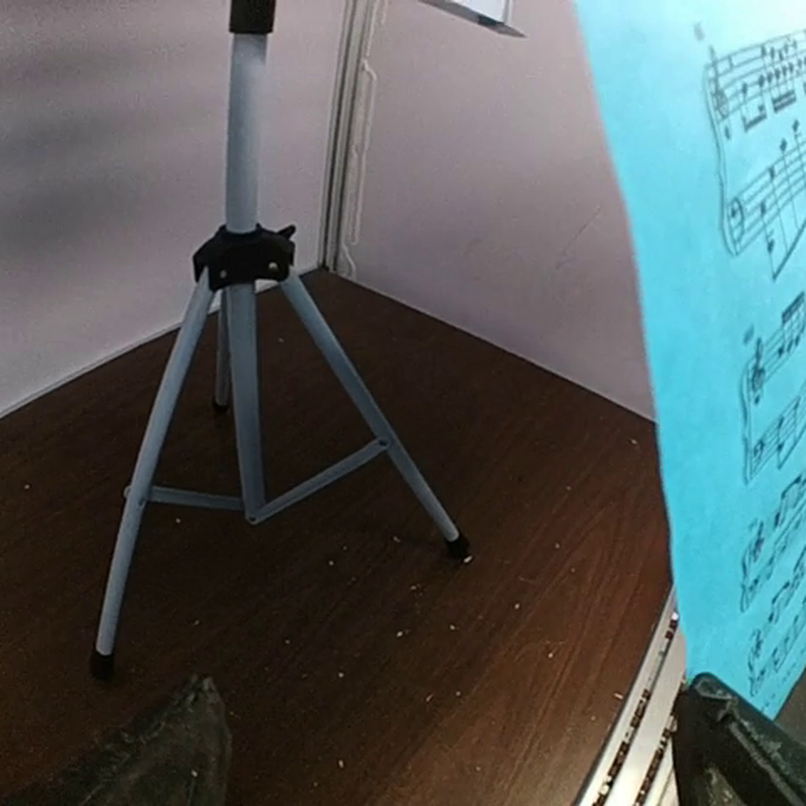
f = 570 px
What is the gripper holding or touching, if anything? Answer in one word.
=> Paper
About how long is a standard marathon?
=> A standard marathon is about 42.2 kilometres long.
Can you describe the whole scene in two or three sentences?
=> A grey tripod with black fittings stands on a dark brown wood-grain surface dotted with small pale specks, with pale walls meeting in a corner behind it. On the right hangs a bright blue sheet printed with musical notation. Dark gripper fingers show along the bottom edge.
Is it a move to the right to line the TCP up with the tripod at (249, 387)? (yes/no)
=> no
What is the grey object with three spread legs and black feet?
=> It is a tripod stand.
How far does the arm still need to advance before the fingertips are even with the tripod at (249, 387)? [centimetres] Number only.
=> 29.1
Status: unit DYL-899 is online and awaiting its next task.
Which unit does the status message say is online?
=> Unit DYL-899
